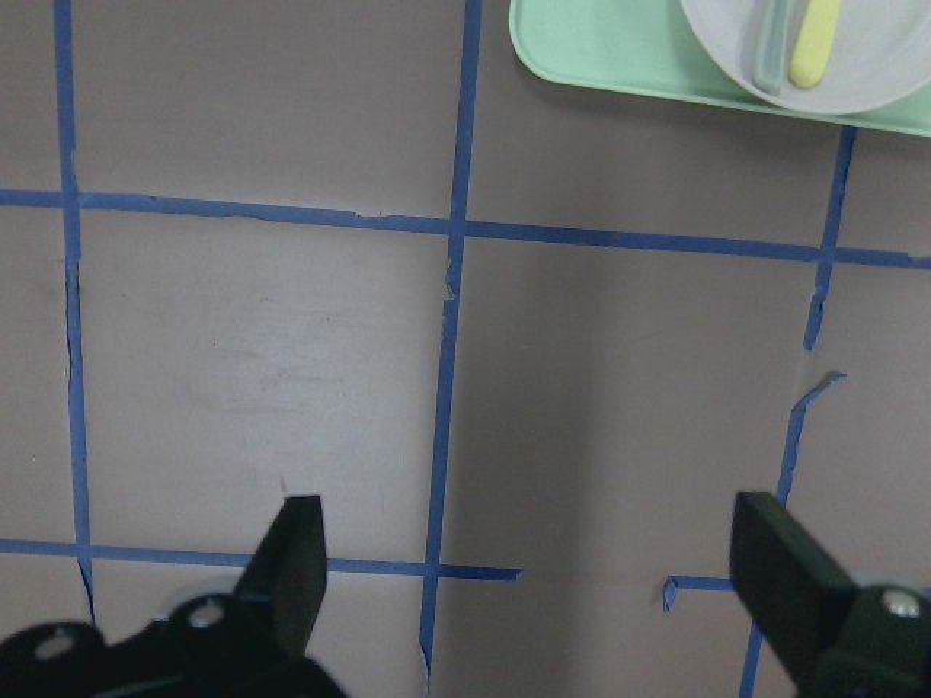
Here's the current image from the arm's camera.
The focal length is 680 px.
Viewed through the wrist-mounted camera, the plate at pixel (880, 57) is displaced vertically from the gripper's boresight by 15.8 cm up.
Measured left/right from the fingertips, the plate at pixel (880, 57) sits 22.5 cm right.
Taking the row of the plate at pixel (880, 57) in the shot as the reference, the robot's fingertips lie below it.
